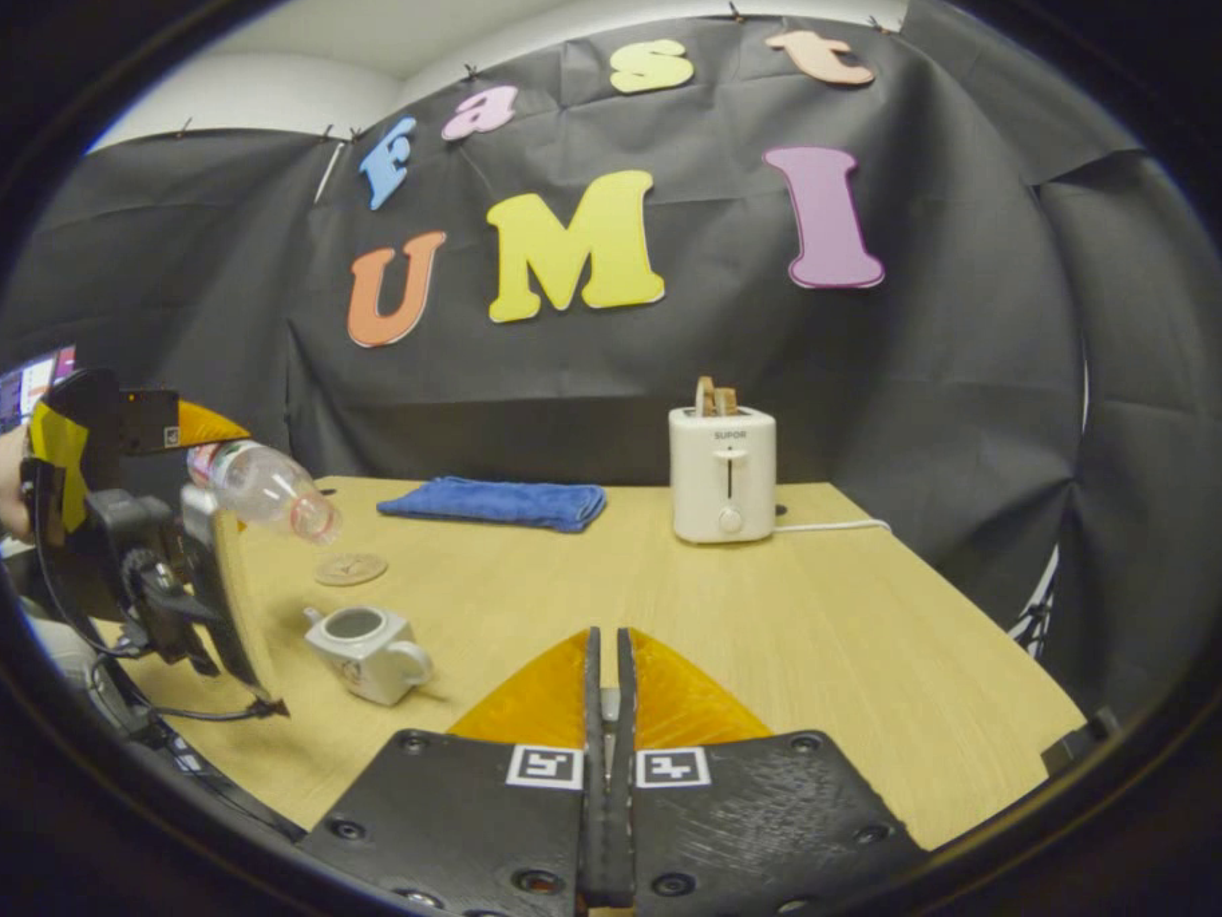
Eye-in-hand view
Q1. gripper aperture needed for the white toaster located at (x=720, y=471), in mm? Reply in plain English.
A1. To fit around the white toaster located at (x=720, y=471), the fingers should spread 115 millimeters.

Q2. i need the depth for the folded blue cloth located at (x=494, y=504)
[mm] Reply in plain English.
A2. The folded blue cloth located at (x=494, y=504) sits 597 millimeters from the camera.

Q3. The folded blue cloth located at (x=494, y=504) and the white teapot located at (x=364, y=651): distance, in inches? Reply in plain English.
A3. Measured in 3D, the distance from the folded blue cloth located at (x=494, y=504) to the white teapot located at (x=364, y=651) is 16.5 inches.

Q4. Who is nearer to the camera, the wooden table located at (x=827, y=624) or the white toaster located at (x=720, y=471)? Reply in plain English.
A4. Looking at the wooden table located at (x=827, y=624) and the white toaster located at (x=720, y=471), the camera sits closer to the wooden table.

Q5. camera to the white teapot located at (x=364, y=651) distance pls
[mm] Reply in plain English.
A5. Along the camera's viewing axis, the white teapot located at (x=364, y=651) is 183 millimeters out.

